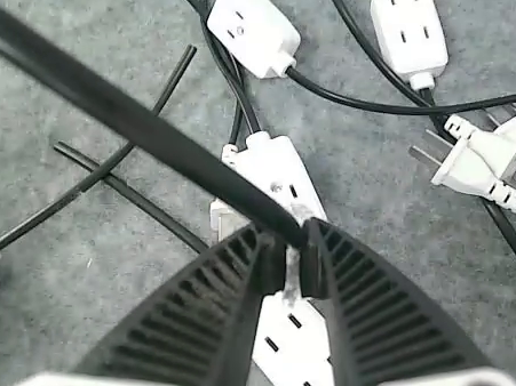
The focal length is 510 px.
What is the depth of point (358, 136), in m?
0.254
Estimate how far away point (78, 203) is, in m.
0.245
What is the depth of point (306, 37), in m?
0.285
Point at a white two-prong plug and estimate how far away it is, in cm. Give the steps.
Pixel: (462, 171)
Edge pixels: (461, 192), (475, 152)
Span in pixels = √((475 − 461)² + (192 − 152)²) = 42 px
Physical span ≈ 1.9 cm
Depth = focal length × physical span / span in pixels = 510 × 1.9 / 42 = 23.1 cm
